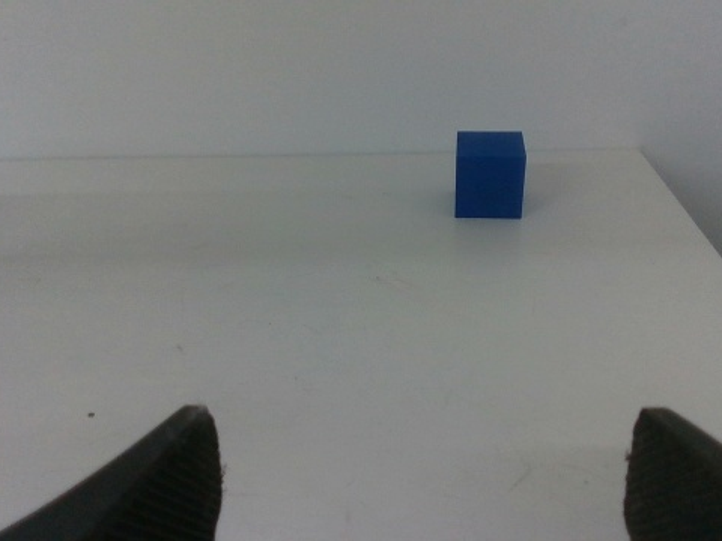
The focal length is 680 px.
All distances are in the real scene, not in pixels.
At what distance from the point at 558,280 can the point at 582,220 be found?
93 mm

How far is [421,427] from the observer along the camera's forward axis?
0.327m

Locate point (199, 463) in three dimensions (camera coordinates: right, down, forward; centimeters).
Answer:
(-2.5, 3.0, 10.7)

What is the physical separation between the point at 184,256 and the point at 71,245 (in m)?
0.090

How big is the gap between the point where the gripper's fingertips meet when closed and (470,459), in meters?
0.200

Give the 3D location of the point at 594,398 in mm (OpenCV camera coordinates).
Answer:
(117, 64, 337)

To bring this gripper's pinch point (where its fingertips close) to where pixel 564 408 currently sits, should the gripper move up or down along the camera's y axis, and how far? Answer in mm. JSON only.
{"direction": "down", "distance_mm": 35}

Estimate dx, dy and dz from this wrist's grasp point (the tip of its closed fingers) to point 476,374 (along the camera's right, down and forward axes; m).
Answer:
(0.050, 0.023, 0.240)

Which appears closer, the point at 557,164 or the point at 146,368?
the point at 146,368

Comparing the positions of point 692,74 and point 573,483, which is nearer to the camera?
point 573,483

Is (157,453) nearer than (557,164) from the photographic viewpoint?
Yes

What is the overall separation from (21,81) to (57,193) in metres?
0.123

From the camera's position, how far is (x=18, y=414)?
0.350 m

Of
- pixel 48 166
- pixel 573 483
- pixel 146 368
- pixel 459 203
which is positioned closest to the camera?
pixel 573 483

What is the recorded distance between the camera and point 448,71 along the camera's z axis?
0.604 meters

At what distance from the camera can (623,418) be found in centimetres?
32.4

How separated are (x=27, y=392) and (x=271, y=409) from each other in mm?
132

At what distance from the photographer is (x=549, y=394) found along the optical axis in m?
0.342

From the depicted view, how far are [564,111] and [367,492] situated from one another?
0.441 m

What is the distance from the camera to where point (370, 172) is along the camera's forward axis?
61.0cm

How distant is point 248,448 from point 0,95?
1.608ft

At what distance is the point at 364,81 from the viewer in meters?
0.613

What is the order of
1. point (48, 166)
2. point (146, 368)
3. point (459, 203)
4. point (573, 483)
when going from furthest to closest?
point (48, 166)
point (459, 203)
point (146, 368)
point (573, 483)

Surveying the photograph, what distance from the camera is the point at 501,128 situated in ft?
2.056

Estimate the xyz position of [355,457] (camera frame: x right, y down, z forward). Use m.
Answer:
(-0.002, 0.086, 0.311)

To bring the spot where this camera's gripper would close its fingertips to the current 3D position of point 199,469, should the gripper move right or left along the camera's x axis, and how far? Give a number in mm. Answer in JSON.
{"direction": "left", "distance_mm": 36}

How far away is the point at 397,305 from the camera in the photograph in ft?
1.373
